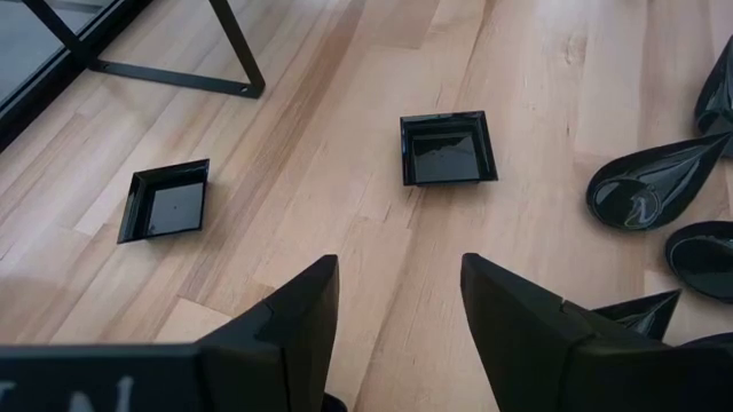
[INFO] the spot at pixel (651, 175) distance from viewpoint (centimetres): 23.5
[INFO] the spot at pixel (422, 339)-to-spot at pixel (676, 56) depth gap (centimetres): 8.1
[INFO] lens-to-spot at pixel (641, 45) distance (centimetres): 30.7
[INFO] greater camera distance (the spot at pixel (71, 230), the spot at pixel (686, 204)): spot at pixel (71, 230)
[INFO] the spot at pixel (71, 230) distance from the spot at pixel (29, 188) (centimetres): 7.4
